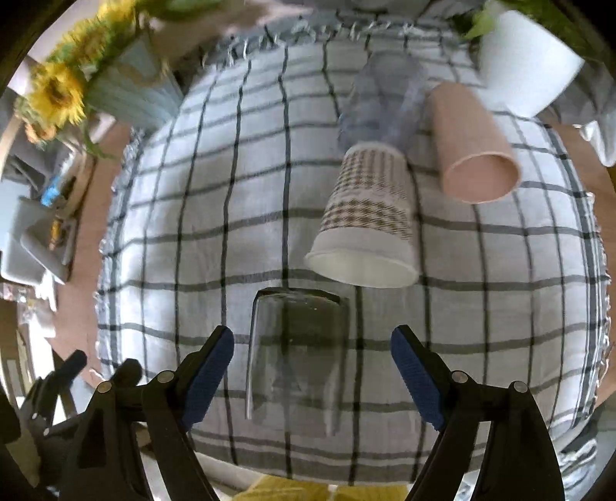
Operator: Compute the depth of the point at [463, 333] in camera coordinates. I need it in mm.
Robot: 161 mm
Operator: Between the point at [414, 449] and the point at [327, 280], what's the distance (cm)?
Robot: 18 cm
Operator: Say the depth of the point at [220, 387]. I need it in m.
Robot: 0.19 m
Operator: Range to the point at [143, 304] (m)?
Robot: 0.23 m
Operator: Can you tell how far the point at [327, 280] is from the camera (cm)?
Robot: 19 cm
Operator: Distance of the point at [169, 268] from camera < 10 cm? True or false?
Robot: false
